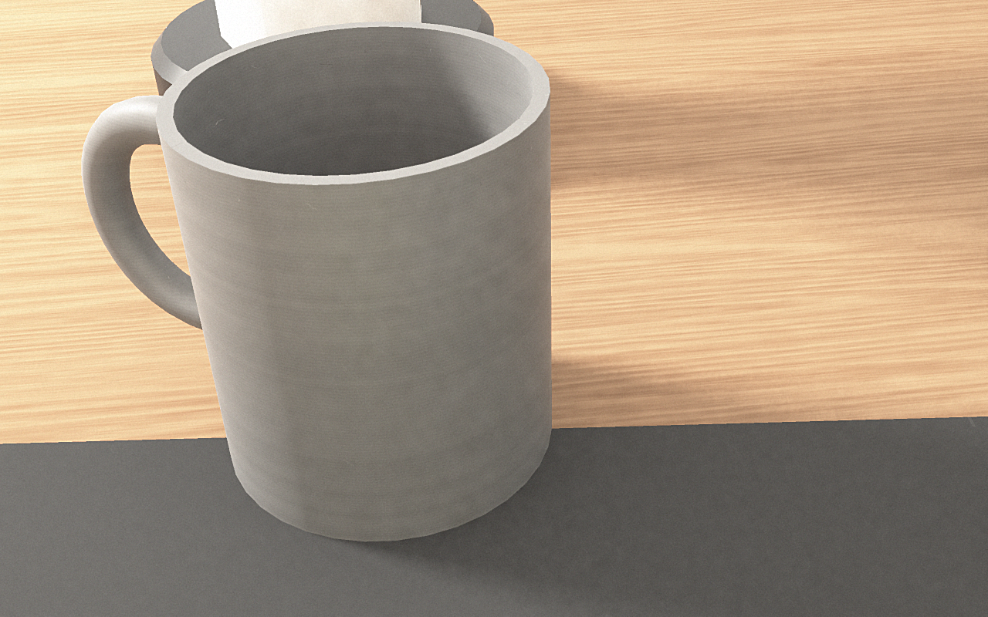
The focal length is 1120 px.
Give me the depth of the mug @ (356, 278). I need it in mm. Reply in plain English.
The camera is separated from the mug @ (356, 278) by 185 millimeters.
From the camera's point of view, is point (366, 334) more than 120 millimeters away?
Yes
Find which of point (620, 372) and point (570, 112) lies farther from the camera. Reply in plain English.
Comparing how far point (620, 372) and point (570, 112) are from the camera, the farther is point (570, 112).
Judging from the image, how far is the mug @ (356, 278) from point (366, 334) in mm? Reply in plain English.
Straight-line distance, the mug @ (356, 278) to point (366, 334): 12 millimeters.
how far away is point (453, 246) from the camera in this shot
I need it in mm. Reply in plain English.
The depth of point (453, 246) is 187 millimeters.
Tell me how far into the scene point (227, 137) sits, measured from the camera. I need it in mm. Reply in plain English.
Seen from the camera, point (227, 137) lies at a depth of 226 millimeters.
